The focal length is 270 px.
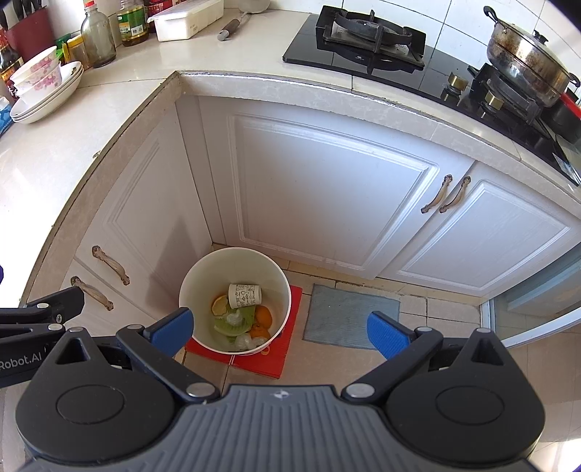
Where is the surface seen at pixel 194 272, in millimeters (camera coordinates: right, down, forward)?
(-196, 52, 595)

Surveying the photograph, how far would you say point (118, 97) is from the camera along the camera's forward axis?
326 mm

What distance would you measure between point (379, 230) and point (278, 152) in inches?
14.14

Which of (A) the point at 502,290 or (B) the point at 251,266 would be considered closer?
(B) the point at 251,266

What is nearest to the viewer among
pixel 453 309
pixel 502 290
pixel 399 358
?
pixel 399 358

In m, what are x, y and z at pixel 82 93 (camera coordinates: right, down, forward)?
(-0.377, -0.296, 0.343)

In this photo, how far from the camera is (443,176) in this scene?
1.611 ft

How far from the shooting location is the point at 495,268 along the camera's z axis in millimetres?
760

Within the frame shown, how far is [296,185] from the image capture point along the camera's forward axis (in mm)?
649

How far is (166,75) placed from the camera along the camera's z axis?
0.354m

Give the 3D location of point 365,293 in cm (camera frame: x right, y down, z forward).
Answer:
(35.3, 18.2, 108.4)

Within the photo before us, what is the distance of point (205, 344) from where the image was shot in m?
0.561

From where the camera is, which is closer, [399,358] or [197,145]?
[399,358]

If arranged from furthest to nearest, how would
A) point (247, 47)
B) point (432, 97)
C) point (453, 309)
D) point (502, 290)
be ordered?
point (453, 309)
point (502, 290)
point (247, 47)
point (432, 97)

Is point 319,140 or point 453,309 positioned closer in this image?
point 319,140

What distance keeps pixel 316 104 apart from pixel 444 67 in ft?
1.378

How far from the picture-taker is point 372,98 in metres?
0.358

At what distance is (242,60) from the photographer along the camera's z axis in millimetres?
382

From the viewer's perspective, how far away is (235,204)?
2.582 feet

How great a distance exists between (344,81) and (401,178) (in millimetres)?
261

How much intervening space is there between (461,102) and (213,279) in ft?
2.307

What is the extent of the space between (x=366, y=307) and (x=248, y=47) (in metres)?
0.988

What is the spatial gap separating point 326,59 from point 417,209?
41.3 cm
